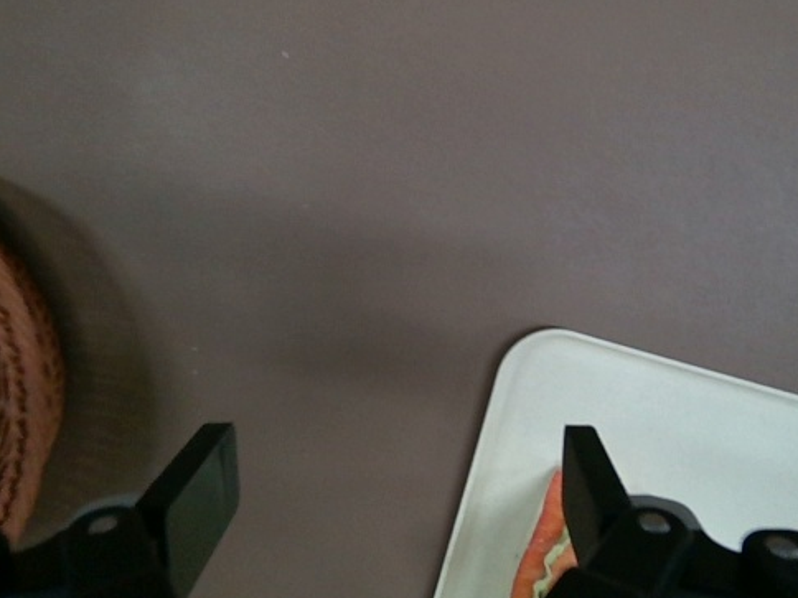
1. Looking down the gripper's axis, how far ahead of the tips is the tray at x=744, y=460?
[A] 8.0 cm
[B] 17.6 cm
B
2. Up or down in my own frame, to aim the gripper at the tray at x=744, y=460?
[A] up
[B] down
B
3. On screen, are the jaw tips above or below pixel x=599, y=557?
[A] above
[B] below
A
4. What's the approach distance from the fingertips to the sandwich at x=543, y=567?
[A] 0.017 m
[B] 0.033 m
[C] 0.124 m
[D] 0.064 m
C
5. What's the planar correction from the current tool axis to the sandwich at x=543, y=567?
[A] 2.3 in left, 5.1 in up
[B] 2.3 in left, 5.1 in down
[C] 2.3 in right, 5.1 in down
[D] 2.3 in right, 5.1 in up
C
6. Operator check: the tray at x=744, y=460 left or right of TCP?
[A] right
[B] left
A
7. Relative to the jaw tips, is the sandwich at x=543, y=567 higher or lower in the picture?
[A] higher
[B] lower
B
